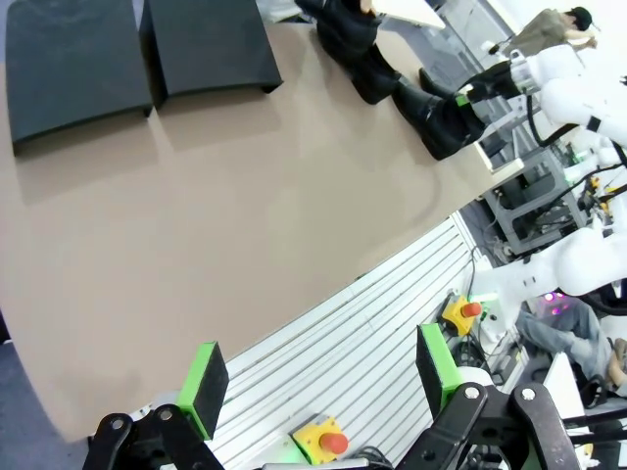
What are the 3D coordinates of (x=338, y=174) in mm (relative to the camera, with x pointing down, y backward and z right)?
(-125, -662, 42)

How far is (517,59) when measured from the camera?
0.67m

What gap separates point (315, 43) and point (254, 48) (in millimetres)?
287

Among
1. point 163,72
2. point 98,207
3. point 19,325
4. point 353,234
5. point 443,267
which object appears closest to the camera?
point 19,325

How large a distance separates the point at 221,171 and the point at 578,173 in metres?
2.52

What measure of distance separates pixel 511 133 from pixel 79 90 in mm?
3468

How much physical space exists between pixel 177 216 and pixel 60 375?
27.2cm

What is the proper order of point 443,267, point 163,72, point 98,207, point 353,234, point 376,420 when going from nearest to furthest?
point 98,207 < point 163,72 < point 353,234 < point 376,420 < point 443,267

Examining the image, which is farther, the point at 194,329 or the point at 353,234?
the point at 353,234

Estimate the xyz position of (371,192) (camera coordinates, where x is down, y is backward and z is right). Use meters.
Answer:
(-0.096, -0.694, 0.110)

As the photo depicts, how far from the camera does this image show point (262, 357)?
617 mm

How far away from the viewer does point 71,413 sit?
0.32 metres

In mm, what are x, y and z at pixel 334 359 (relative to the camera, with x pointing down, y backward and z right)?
(239, -688, 37)

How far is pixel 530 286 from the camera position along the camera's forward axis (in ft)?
2.63

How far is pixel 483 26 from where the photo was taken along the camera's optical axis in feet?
11.49

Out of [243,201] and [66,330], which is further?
[243,201]

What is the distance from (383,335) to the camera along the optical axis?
2.527ft

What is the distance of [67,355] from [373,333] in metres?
0.60

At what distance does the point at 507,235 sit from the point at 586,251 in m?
2.18

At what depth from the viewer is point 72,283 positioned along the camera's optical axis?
0.37 metres

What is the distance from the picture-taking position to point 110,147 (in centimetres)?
45.0

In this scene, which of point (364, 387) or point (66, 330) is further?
point (364, 387)

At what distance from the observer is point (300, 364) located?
0.65 meters
